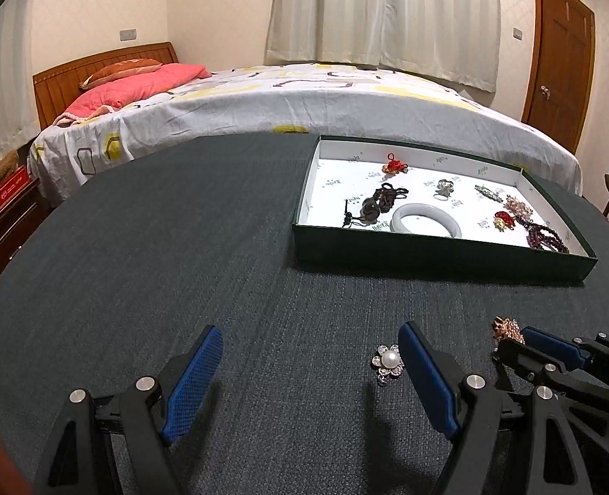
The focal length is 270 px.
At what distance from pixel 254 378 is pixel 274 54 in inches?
80.81

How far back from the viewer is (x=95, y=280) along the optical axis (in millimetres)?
198

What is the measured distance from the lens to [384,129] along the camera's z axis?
0.52 metres

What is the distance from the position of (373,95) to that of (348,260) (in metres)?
0.47

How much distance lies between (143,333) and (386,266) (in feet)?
0.62

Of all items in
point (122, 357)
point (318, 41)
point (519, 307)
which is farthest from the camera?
point (318, 41)

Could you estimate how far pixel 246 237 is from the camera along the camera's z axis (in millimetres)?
237

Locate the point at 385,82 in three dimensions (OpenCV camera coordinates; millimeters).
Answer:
(278, -585, 779)

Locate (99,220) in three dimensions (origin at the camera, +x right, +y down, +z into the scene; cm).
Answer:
(-27.5, -4.0, 27.9)

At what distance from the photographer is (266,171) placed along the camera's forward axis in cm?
35.4

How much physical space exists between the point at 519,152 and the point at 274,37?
5.834 ft

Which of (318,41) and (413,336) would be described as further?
(318,41)

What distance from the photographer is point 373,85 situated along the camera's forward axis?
0.63 metres

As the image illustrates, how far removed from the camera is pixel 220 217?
26.4cm

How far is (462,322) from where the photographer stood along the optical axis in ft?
0.53

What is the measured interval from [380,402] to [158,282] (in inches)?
7.35

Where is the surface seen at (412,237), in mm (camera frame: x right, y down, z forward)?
(75, -7, 176)

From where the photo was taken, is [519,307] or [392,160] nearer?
[519,307]

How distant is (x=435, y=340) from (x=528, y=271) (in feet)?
0.42

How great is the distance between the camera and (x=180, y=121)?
0.58 meters

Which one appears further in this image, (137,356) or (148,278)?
(148,278)

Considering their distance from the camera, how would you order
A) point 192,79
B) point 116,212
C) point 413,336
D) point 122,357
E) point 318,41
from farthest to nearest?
point 318,41 > point 192,79 > point 116,212 > point 122,357 > point 413,336

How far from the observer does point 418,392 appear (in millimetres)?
85
